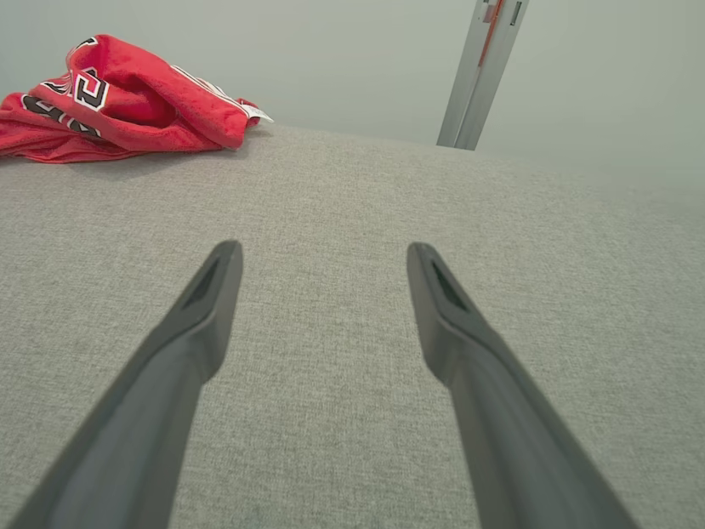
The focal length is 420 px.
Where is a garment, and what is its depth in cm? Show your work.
Pixel: (125, 107)
Endpoints: (96, 36), (108, 159)
Span in the image = √((108 - 96)² + (159 - 36)²) = 124 px
Real span ≈ 9.9 cm
Depth = focal length · real span / span in the image = 420 · 9.9 / 124 = 33.5 cm
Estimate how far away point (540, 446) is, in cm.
5.8
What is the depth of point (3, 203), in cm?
30.2
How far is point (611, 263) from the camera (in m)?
0.297
